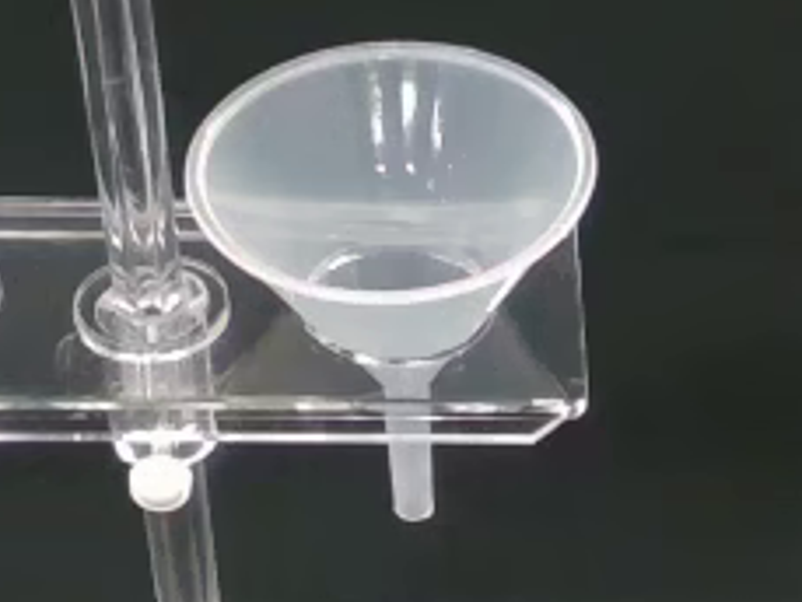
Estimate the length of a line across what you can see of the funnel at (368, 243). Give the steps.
Actual size ≈ 7.6 cm
Edges: (191, 153), (500, 311)
Apparent size = sqrt((500 - 191)^2 + (311 - 153)^2) = 347 px
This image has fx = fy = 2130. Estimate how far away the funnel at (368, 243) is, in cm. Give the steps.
Depth = focal length * actual size / apparent size = 2130 * 7.6 / 347 = 46.7 cm
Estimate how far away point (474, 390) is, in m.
0.47
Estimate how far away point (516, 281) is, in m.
0.45
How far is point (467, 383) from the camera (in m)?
0.47
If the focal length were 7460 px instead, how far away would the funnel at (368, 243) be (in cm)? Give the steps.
Depth = focal length * actual size / apparent size = 7460 * 7.6 / 347 = 163.4 cm
